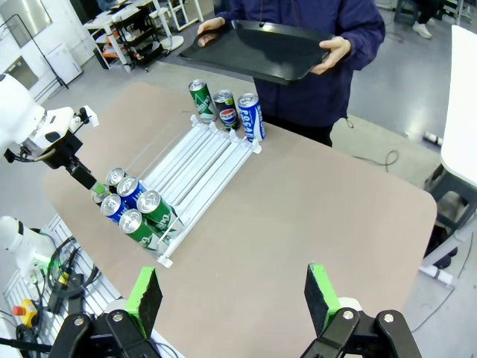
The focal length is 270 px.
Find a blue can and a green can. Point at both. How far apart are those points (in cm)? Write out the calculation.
Blue can: pixel (249, 106), depth ≈ 61.7 cm
Green can: pixel (197, 87), depth ≈ 70.1 cm
Gap across the image ≈ 15.9 cm
Depth gap = 70.1 - 61.7 = 8.4 cm
Distance = sqrt(gap across the image^2 + depth gap^2) = sqrt(15.9^2 + 8.4^2) = 18.0 cm
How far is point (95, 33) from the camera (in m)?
2.770
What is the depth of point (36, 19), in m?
2.463
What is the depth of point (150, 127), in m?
0.850
